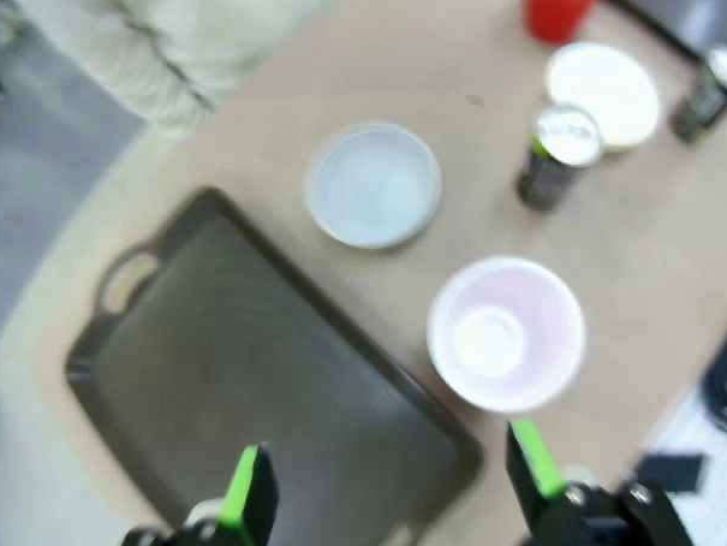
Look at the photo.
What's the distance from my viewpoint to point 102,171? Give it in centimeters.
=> 158.6 cm
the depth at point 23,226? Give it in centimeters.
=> 163.3 cm
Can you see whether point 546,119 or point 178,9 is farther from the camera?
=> point 178,9
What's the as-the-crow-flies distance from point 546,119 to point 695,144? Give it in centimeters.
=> 24.7 cm
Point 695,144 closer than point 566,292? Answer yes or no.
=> no
